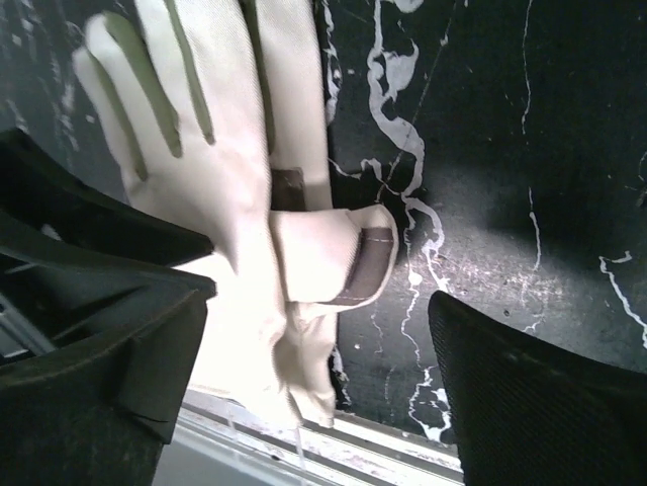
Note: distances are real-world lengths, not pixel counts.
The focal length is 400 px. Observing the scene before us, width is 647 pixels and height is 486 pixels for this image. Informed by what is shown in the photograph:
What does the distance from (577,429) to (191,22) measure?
0.206 meters

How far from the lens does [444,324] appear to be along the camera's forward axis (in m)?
0.131

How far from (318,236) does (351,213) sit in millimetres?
18

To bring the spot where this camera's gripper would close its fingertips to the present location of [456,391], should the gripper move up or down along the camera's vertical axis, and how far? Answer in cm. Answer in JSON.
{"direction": "down", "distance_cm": 2.4}

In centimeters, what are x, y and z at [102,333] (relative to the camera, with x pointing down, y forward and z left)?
(2.1, 9.8, 5.5)

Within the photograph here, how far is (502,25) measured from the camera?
0.150m

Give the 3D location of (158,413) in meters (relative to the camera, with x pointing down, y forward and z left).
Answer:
(0.044, 0.104, 0.044)

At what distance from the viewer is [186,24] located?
0.184 m

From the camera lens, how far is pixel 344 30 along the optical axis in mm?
179

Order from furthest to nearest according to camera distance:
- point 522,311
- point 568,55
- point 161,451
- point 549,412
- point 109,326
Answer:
point 109,326 > point 522,311 > point 568,55 > point 161,451 > point 549,412

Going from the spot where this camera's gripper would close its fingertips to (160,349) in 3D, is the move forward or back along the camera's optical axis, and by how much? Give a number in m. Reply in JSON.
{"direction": "back", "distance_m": 0.043}

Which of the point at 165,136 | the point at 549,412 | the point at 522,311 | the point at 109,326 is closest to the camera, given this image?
the point at 549,412

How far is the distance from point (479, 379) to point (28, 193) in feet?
0.744

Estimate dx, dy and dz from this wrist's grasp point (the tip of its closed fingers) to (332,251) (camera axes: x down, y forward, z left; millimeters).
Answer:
(-18, 31, -6)

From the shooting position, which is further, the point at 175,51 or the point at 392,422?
the point at 392,422

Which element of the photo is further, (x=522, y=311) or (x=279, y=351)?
(x=279, y=351)

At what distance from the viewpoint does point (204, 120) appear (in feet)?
0.664

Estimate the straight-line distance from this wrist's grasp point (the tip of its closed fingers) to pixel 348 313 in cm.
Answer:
8.4

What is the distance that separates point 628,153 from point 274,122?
15.6 cm

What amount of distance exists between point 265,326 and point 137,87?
0.490 ft

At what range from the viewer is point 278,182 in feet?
0.719

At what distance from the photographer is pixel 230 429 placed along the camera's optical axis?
32.8 centimetres

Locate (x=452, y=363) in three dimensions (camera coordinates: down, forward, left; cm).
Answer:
(3.6, 12.2, -4.0)

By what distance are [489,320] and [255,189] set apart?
5.02 inches

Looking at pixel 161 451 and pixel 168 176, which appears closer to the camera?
pixel 161 451

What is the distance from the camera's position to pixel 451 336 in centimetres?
12.4

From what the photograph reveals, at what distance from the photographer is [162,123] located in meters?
0.224
